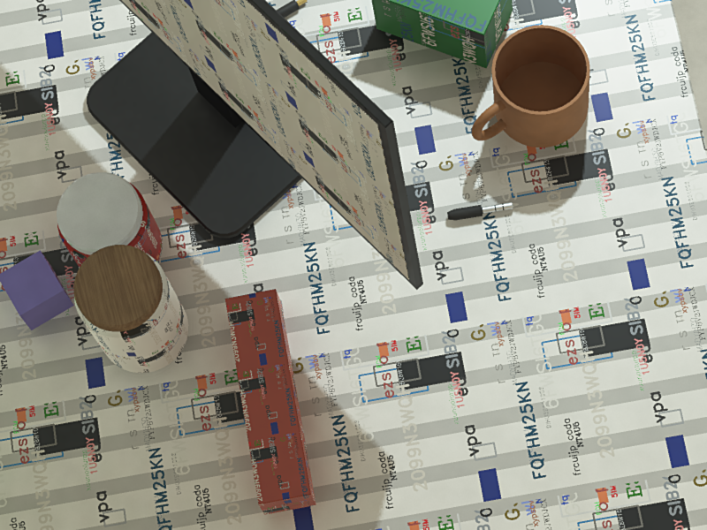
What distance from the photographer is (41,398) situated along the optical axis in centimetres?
201.1

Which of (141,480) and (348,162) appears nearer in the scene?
(348,162)

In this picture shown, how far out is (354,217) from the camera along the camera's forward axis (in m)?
1.868

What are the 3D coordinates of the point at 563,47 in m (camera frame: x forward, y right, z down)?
(2.026, 0.200, -0.208)

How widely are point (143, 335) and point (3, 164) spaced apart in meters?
0.293

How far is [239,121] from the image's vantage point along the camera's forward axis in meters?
2.070

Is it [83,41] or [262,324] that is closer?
[262,324]

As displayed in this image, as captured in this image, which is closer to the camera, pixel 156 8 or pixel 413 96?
pixel 156 8

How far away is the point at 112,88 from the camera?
82.62 inches

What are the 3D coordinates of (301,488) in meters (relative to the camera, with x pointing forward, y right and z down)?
(1.915, -0.047, 0.201)

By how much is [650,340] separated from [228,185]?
1.415 feet

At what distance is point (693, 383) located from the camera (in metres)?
1.960

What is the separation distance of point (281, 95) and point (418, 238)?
1.105 ft

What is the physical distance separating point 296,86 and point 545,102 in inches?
18.03

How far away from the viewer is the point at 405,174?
6.733 ft

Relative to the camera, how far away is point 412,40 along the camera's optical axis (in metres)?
2.093

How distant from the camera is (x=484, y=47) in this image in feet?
6.670
